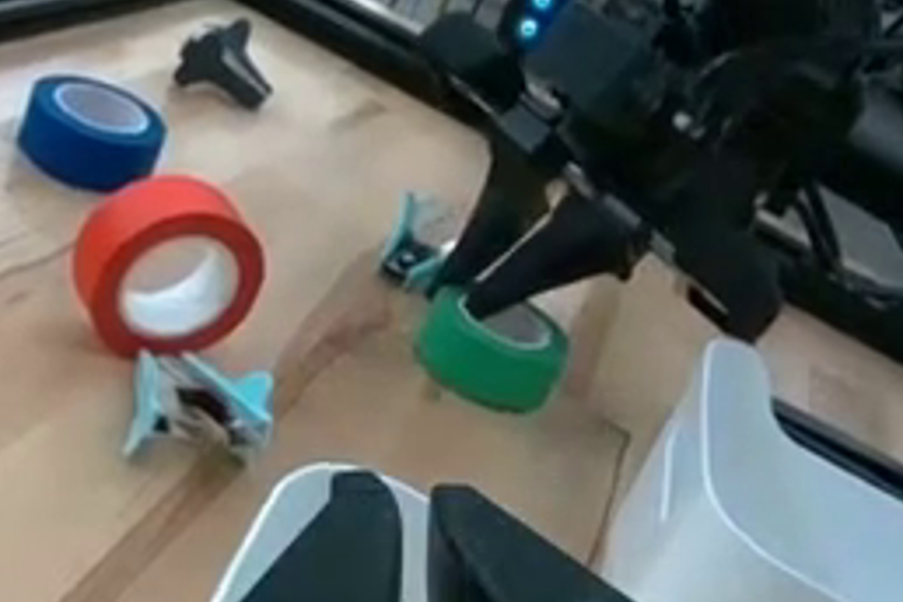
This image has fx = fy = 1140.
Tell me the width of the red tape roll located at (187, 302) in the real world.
Roughly 5.7 centimetres.
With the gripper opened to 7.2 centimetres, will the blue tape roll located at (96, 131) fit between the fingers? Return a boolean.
true
